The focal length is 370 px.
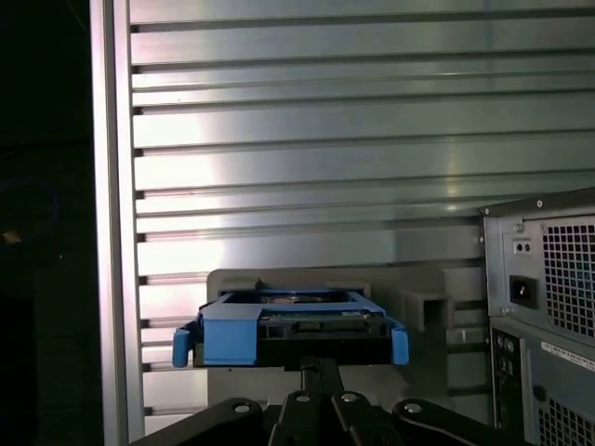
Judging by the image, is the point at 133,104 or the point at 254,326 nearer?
the point at 254,326

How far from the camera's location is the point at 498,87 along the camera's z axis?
353 millimetres

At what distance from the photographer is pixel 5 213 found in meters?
1.134

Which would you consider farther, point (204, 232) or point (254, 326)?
point (204, 232)

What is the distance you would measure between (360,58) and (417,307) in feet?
0.776

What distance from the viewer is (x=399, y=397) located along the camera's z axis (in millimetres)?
332

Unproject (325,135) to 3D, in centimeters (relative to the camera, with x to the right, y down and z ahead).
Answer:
(2.6, -8.7, 34.7)

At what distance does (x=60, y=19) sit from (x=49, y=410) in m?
1.219

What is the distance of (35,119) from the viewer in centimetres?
114.3

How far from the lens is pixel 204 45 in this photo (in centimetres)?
34.7

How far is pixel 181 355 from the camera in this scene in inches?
6.81

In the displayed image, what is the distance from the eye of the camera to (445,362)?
1.101 feet

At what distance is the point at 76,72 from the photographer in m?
1.150

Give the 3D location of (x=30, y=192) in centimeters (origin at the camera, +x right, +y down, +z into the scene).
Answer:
(-83.7, -10.9, 113.6)

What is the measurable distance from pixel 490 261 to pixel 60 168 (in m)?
1.237

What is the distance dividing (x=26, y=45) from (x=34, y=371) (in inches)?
40.09

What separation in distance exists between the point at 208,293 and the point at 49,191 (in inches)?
42.30

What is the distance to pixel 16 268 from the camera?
1.127m

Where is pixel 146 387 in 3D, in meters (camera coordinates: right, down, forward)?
(-0.139, 0.147, 0.334)

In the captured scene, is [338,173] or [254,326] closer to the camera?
[254,326]

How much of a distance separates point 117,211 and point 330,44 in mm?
257
